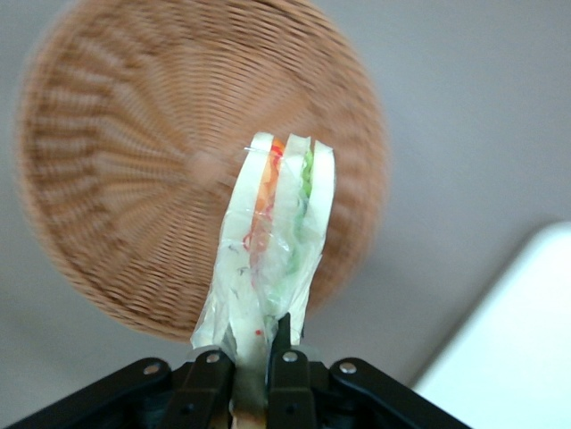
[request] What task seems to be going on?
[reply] The gripper seems to be moving a wrapped sandwich to or from a round wicker basket.
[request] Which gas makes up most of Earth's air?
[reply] Nitrogen makes up most of Earth's air.
[request] Estimate, in the real 3D scene, the distance from the spot at (509,349) to the spot at (520,307).
[reply] Just about 4.2 cm.
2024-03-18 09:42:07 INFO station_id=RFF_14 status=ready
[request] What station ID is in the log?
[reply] The station ID is RFF_14.
[request] Determine the distance from the sandwich at (276,241) to the basket at (116,179).
[reply] 23.1 cm
[request] is the sandwich at (276,241) further away than 7 cm from cam
[reply] Yes
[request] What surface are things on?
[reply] They are on a plain grey surface.
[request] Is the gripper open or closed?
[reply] The gripper is closed on the item it's holding.
